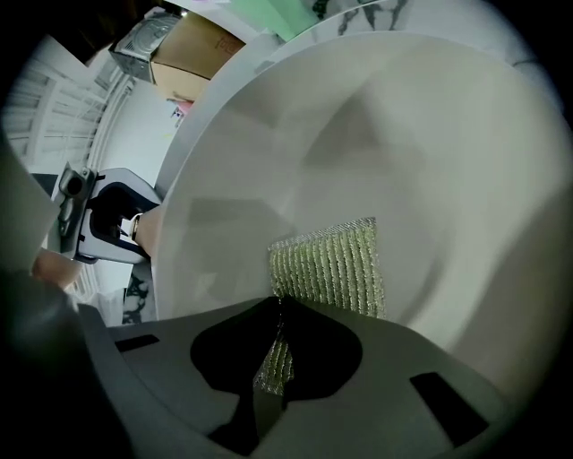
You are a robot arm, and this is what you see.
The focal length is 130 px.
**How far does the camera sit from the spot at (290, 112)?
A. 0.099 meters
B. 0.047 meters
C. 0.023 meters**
A

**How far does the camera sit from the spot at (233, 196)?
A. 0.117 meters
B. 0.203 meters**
A

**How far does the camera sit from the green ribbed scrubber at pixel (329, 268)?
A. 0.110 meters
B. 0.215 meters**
A

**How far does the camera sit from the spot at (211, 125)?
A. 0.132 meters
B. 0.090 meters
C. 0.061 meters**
B

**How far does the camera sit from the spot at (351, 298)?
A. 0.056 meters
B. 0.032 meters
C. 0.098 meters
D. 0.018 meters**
C

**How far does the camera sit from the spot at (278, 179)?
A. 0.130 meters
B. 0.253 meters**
A

